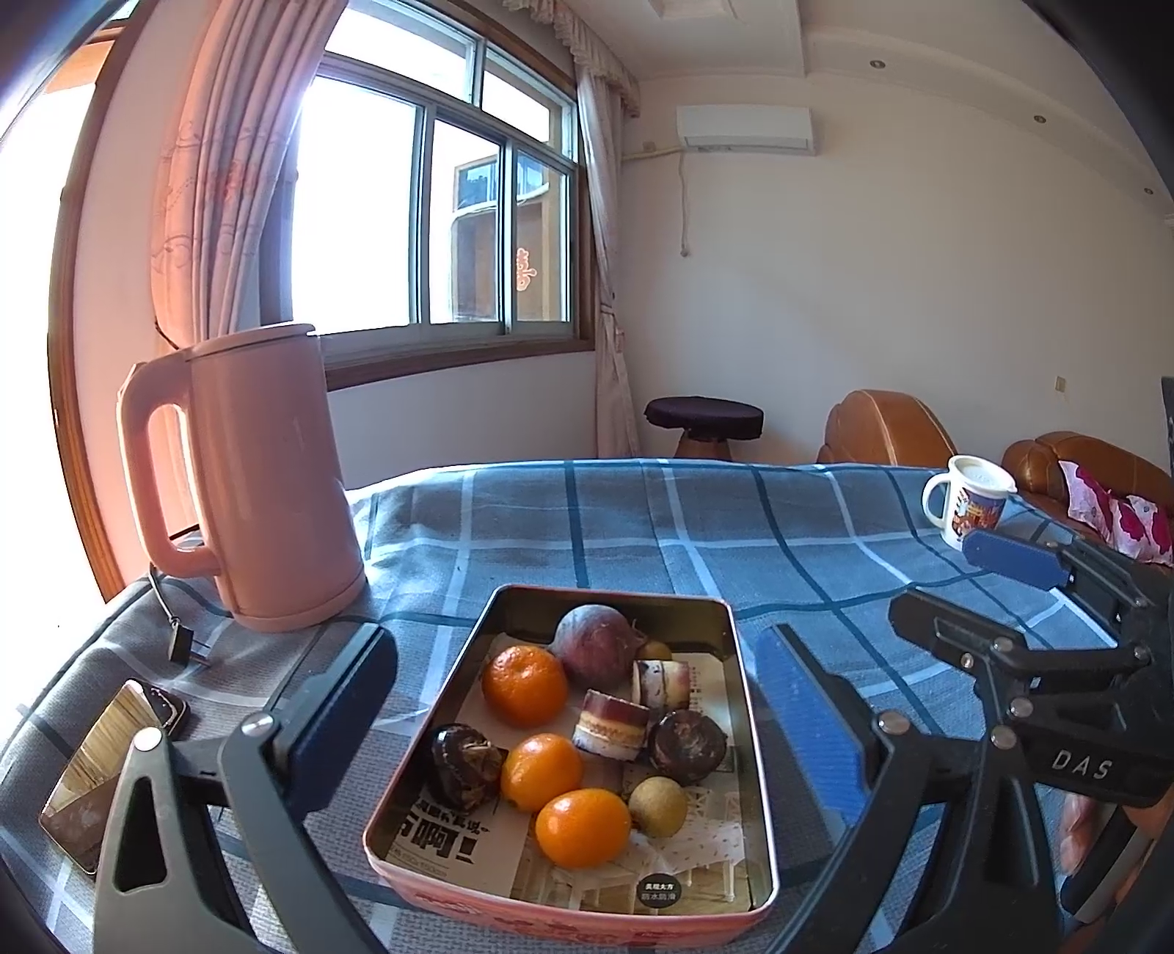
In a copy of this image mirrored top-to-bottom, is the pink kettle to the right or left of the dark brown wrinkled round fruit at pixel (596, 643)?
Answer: left
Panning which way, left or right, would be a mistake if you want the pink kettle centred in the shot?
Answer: right
